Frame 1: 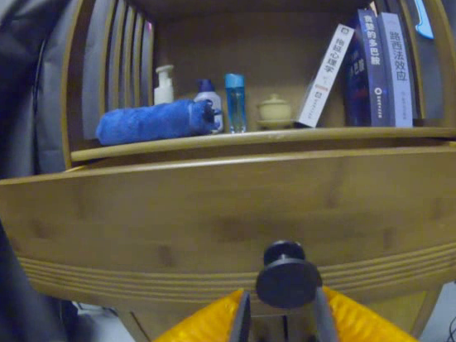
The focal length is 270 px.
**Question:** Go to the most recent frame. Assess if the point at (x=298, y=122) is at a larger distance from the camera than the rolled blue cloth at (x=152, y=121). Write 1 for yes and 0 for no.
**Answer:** 1

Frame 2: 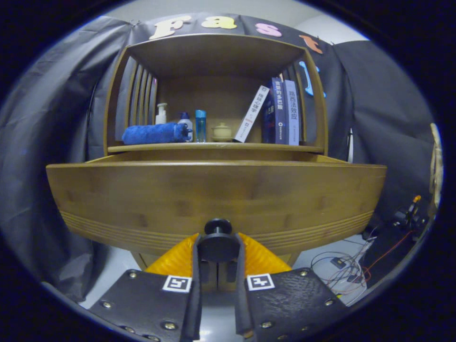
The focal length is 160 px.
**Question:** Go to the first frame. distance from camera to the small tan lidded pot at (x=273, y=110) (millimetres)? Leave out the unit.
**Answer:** 518

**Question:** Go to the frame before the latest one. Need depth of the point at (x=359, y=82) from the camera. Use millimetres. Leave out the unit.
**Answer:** 444

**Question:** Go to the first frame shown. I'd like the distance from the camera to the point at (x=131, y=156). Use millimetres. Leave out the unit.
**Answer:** 337

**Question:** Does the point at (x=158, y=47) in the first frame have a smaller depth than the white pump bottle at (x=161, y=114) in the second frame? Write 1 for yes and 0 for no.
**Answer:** 0

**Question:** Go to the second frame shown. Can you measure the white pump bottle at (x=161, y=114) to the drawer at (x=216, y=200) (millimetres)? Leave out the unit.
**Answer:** 534

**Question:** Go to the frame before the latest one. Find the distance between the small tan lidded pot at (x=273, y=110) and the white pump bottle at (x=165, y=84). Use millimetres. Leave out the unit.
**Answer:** 246

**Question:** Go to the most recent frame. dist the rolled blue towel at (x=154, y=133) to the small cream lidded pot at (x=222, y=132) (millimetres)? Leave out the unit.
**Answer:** 253

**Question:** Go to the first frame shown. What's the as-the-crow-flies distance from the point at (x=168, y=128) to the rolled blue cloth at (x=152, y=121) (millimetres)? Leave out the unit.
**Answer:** 28

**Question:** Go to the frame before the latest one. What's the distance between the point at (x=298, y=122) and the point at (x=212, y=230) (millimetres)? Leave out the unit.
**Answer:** 376

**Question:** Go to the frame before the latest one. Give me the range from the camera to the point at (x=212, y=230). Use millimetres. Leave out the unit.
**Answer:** 164

